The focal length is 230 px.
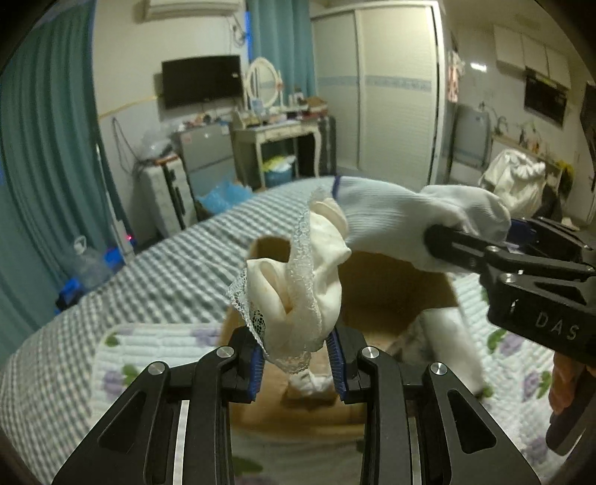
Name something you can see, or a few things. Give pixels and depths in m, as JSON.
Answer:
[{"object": "cardboard box", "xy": [391, 284], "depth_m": 0.270}]

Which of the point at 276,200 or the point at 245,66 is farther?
the point at 245,66

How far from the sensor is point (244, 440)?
173mm

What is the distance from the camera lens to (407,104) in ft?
5.29

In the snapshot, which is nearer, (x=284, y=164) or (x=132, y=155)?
(x=132, y=155)

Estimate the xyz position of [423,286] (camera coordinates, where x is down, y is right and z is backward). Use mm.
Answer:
(45, 161, -254)

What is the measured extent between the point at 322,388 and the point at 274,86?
2.45m

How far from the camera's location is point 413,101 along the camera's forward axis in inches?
61.40

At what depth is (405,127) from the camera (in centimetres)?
176.7

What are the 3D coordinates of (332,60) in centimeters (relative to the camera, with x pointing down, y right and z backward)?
(-208.4, 40.9, -185.1)

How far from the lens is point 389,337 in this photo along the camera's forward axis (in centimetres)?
26.0

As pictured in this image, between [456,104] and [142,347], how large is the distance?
3.29 meters

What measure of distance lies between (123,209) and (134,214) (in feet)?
0.36

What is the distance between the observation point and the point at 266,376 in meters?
0.23

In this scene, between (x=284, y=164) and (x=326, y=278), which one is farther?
(x=284, y=164)

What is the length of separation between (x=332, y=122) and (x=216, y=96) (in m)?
1.21

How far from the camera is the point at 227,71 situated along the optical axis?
4.874 feet

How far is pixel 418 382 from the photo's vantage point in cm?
6.4
